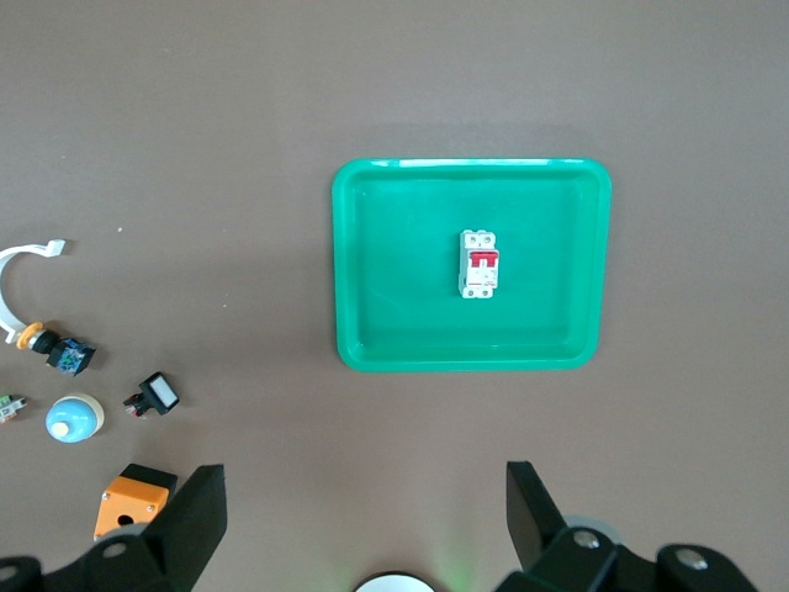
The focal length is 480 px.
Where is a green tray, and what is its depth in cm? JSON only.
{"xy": [403, 210], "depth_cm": 59.2}
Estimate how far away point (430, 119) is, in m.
0.567
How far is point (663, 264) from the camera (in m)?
0.610
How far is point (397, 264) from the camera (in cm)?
60.8
